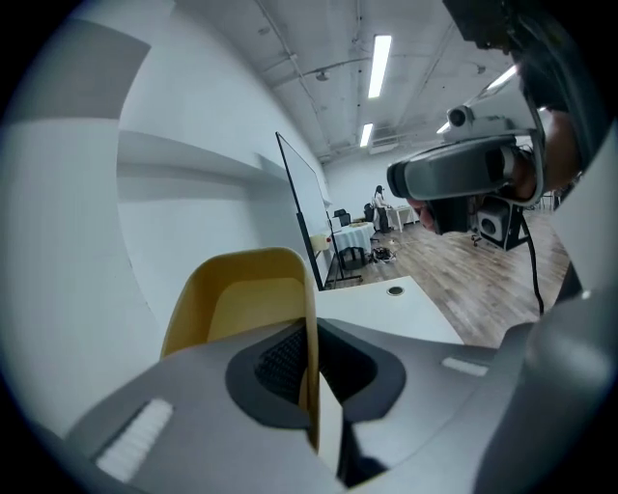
[request] Using depth, how far is the container located at (241,299) from pixel (382,236)? Report lengths in inches. Just the number.
[reply] 135.5
[request] Can you tell how far the container located at (241,299) is from the camera? Report lengths in inches. Just the number.
[reply] 5.6
[request] How far does pixel (386,297) lie from the point of view of this shot? Report lengths in inches. Just the number.
[reply] 17.7
[request] camera to pixel (357,183) distance pls
Report lengths in inches. Just the number.
[reply] 129.9
[request] camera to pixel (195,319) distance pls
Report lengths in inches. Just the number.
[reply] 4.9
